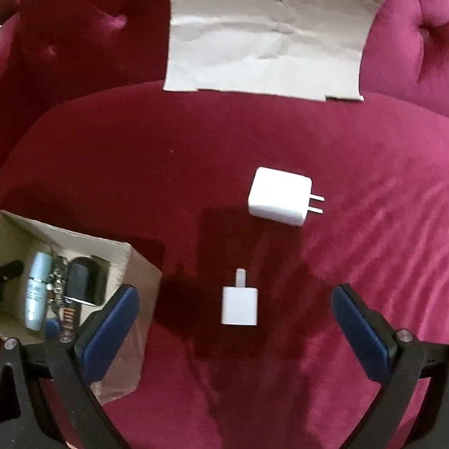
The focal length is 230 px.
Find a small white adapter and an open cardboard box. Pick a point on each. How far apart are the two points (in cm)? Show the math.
Small white adapter: at (240, 306), depth ≈ 16.8 cm
Open cardboard box: at (135, 278), depth ≈ 15.1 cm
Difference in the image plane ≈ 7.9 cm
Depth difference = 16.8 - 15.1 = 1.7 cm
Straight-line distance = sqrt(difference in the image plane^2 + depth difference^2) = sqrt(7.9^2 + 1.7^2) = 8.1 cm
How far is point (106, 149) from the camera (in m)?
0.28
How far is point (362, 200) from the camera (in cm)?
22.2
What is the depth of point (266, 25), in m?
0.26
